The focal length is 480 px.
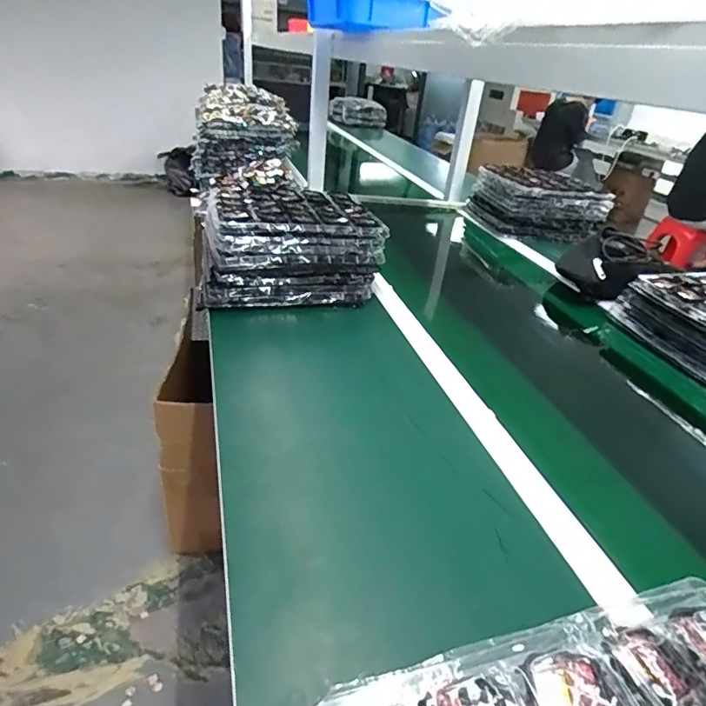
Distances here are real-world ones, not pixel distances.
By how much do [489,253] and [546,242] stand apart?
0.148 meters

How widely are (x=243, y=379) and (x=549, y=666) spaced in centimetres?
46.8

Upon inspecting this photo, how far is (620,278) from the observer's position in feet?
2.918

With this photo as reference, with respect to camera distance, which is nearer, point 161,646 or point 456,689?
point 456,689

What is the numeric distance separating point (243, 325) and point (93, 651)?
77.4 centimetres

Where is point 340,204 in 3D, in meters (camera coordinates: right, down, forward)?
(-0.024, -0.285, 0.930)

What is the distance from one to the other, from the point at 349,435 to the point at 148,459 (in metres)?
0.990

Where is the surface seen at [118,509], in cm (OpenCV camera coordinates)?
(-62.1, 41.6, 128.2)

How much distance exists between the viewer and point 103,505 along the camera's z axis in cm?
127.8

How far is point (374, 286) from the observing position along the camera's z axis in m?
0.847

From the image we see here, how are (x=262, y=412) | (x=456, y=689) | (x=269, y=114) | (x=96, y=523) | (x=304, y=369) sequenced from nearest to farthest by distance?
(x=456, y=689) < (x=262, y=412) < (x=304, y=369) < (x=96, y=523) < (x=269, y=114)

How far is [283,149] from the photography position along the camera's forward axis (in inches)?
55.88

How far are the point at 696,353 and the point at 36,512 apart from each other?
1494 millimetres

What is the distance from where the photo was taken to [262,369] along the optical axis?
0.665 metres

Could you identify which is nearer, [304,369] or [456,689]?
[456,689]

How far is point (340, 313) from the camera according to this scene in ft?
2.692

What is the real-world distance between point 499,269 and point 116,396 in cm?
114.9

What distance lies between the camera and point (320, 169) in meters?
1.292

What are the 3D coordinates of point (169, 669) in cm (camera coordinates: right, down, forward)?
(-36.6, 63.5, 96.9)

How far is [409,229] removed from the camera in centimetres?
148.3

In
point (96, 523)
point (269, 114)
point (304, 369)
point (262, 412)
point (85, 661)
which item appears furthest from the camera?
point (269, 114)

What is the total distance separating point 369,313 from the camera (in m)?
0.792

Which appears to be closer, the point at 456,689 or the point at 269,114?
the point at 456,689
